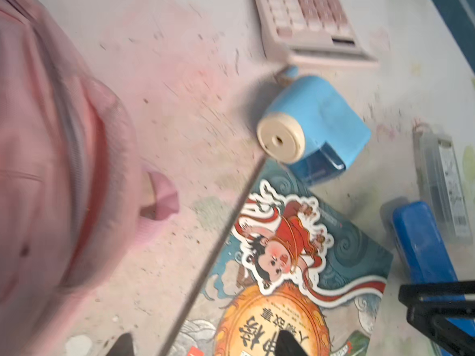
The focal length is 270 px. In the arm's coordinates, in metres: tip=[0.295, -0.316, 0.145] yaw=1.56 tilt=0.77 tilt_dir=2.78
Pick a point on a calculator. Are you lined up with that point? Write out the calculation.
Calculator: pixel (306, 28)
Going straight down, the gripper lands at: (146, 296)
Offset right in the picture ≈ 0.161 m
Offset up in the picture ≈ 0.259 m
Picture right, in the arm's axes = (cos(yaw), sin(yaw)) = (cos(1.56), sin(1.56)) = (0.011, 1.000)
Picture up, in the arm's axes = (-sin(yaw), cos(yaw)) = (-1.000, 0.011)
Move = offset right × picture right + offset up × picture up = 0.161 × (0.011, 1.000) + 0.259 × (-1.000, 0.011) = (-0.257, 0.164) m
New position = tip + move = (0.295, -0.316) + (-0.257, 0.164) = (0.038, -0.152) m
Length of the move = √((-0.257)² + 0.164²) = 0.305 m
Lined up (within 0.02 m)? 0.305 ≥ 0.02, so no
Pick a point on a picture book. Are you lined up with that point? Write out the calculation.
Picture book: pixel (298, 273)
Going straight down, the gripper lands at: (146, 296)
Offset right in the picture ≈ 0.144 m
Offset up in the picture ≈ 0.014 m
Picture right, in the arm's axes = (cos(yaw), sin(yaw)) = (cos(1.56), sin(1.56)) = (0.011, 1.000)
Picture up, in the arm's axes = (-sin(yaw), cos(yaw)) = (-1.000, 0.011)
Move = offset right × picture right + offset up × picture up = 0.144 × (0.011, 1.000) + 0.014 × (-1.000, 0.011) = (-0.012, 0.144) m
New position = tip + move = (0.295, -0.316) + (-0.012, 0.144) = (0.283, -0.172) m
Length of the move = √((-0.012)² + 0.144²) = 0.144 m
Lined up (within 0.02 m)? 0.144 ≥ 0.02, so no
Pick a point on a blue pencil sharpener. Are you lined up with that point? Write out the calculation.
Blue pencil sharpener: pixel (312, 132)
Going straight down, the gripper lands at: (146, 296)
Offset right in the picture ≈ 0.128 m
Offset up in the picture ≈ 0.124 m
Picture right, in the arm's axes = (cos(yaw), sin(yaw)) = (cos(1.56), sin(1.56)) = (0.011, 1.000)
Picture up, in the arm's axes = (-sin(yaw), cos(yaw)) = (-1.000, 0.011)
Move = offset right × picture right + offset up × picture up = 0.128 × (0.011, 1.000) + 0.124 × (-1.000, 0.011) = (-0.123, 0.129) m
New position = tip + move = (0.295, -0.316) + (-0.123, 0.129) = (0.172, -0.187) m
Length of the move = √((-0.123)² + 0.129²) = 0.178 m
Lined up (within 0.02 m)? 0.178 ≥ 0.02, so no
